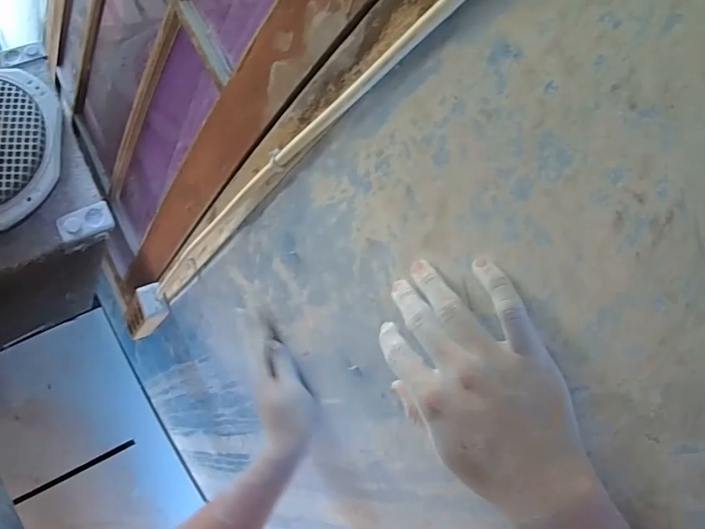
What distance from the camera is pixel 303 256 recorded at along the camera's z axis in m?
0.46

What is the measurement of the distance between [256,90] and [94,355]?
1.04m

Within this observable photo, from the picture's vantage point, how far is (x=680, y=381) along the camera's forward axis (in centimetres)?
22.9

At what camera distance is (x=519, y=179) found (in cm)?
27.3

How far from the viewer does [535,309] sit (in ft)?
0.96

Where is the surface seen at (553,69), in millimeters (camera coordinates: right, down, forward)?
(104, -99, 232)

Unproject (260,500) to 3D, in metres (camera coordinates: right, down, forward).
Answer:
(-0.086, 0.229, 0.448)

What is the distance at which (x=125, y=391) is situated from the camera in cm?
119.4

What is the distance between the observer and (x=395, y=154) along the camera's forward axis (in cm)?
33.6

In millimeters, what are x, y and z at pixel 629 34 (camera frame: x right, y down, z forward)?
(133, -107, 195)

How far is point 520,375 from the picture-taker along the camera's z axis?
281 millimetres

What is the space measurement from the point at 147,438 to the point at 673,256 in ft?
4.15

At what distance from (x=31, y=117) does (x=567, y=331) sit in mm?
851

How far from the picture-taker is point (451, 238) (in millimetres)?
327

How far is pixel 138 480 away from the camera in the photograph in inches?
44.02
